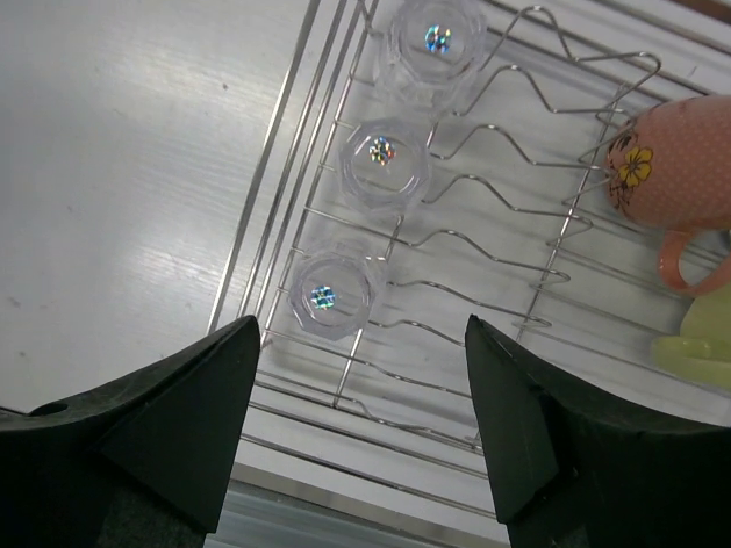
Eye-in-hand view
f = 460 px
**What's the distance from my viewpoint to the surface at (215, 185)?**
329 millimetres

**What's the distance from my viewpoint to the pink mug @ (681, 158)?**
235 millimetres

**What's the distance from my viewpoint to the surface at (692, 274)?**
341 millimetres

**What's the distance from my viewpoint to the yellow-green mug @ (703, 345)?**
292 millimetres

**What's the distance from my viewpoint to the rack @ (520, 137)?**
324 millimetres

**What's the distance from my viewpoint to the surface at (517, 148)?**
324 millimetres

